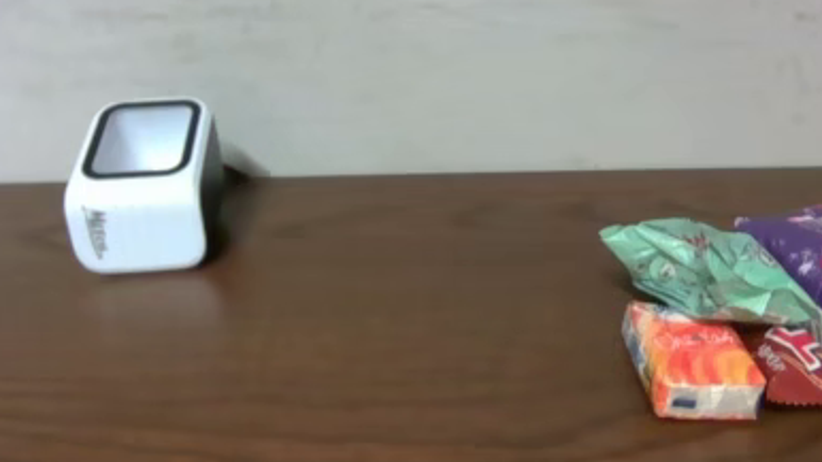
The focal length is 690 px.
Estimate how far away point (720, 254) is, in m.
0.366
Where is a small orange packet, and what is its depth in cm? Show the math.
Pixel: (699, 373)
Edges: (634, 360), (755, 363)
Apparent span = √((755 - 634)² + (363 - 360)²) = 121 px
Real span ≈ 5.9 cm
Distance = focal length · real span / apparent span = 690 · 5.9 / 121 = 33.6 cm
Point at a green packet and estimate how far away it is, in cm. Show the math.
Pixel: (703, 269)
Edges: (610, 247), (808, 297)
Apparent span = √((808 - 610)² + (297 - 247)²) = 204 px
Real span ≈ 10.7 cm
Distance = focal length · real span / apparent span = 690 · 10.7 / 204 = 36.2 cm
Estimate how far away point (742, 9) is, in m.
0.547
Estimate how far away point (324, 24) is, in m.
0.547
